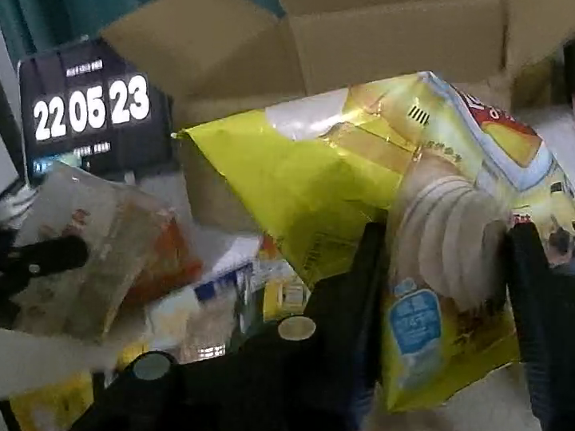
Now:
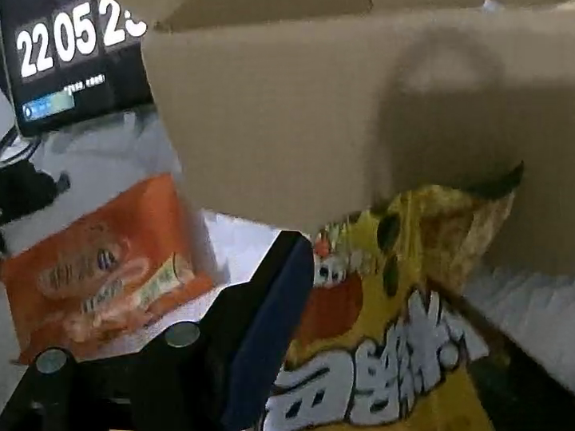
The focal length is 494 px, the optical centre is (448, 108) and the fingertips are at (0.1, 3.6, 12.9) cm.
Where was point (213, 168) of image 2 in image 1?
[224, 189]
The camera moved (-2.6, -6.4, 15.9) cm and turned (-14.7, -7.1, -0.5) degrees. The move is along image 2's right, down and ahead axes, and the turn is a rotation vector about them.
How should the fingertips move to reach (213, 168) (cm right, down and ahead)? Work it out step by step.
Match in image 1: (224, 189)
Lens distortion: large, but it has little effect on this depth
With the camera's turn undone = (224, 189) rotated by (14.7, 7.1, 0.5) degrees = (296, 59)
Parallax in y = 59 - 168 = -109 px
Pixels from centre = 59 - 108 = -49 px
Depth = (focal length * move down - pixels from centre * move ahead) / parallax = (494 * (-6.4) - (-49) * 15.9) / (-109) = (-3161.6 - (-779.1)) / (-109) = -2382.5 / (-109) = 21.9 cm
Right of the camera ≈ -11.4 cm
Down from the camera ≈ 2.9 cm
From the fingertips = (right, down, depth) - fingertips = (-11.4, 2.9, 21.9) - (0.1, 3.6, 12.9) = (-11.5, -0.7, 9.0) cm
Between the fingers? no
